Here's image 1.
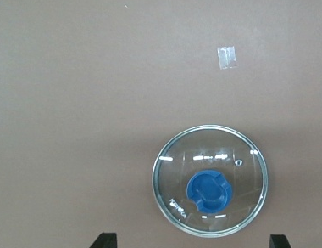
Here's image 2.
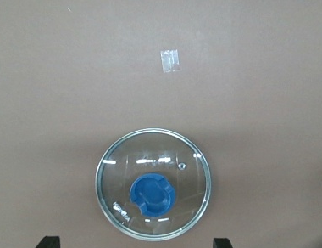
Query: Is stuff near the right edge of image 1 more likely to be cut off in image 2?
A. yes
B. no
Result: B
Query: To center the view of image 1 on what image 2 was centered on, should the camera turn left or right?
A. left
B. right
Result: B
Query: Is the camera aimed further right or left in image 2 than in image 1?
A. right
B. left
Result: A
